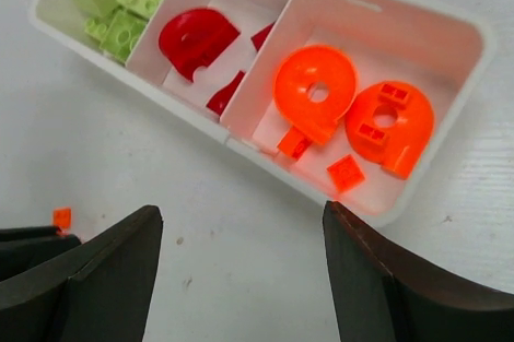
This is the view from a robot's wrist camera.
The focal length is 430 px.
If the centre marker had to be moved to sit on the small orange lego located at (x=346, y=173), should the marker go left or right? right
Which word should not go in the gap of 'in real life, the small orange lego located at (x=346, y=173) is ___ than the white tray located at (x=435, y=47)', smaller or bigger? bigger
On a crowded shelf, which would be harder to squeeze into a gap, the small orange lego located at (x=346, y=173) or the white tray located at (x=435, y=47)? the white tray
